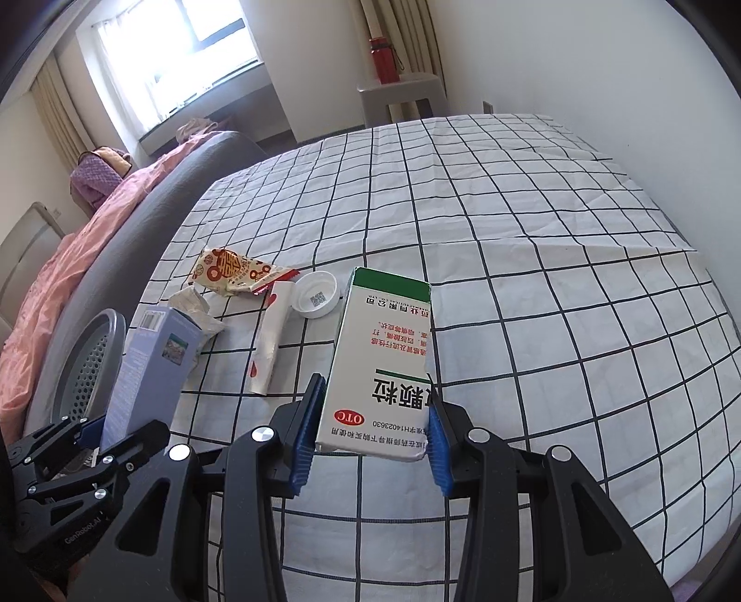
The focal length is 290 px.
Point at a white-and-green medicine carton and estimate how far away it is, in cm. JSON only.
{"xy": [376, 410], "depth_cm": 9.3}
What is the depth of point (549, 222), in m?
0.216
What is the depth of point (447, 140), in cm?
36.3
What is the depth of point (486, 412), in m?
0.143
